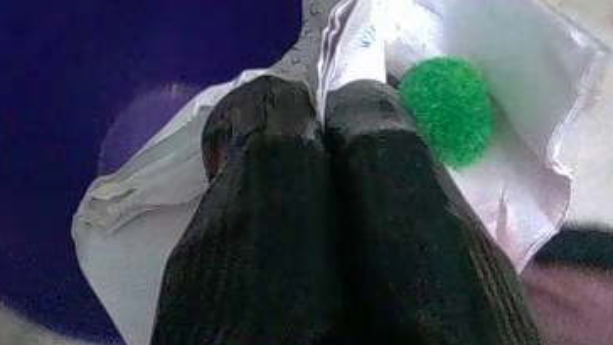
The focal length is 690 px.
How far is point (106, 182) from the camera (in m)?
0.118
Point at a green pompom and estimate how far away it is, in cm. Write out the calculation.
Position in the image: (443, 90)
Opposite edges: (428, 61), (477, 159)
Size in pixels = sqrt((477 - 428)**2 + (159 - 61)**2) = 110 px
True size ~ 1.9 cm
Depth = focal length * true size / size in pixels = 690 * 1.9 / 110 = 11.9 cm
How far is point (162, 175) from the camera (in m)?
0.115
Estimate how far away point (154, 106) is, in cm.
68.4
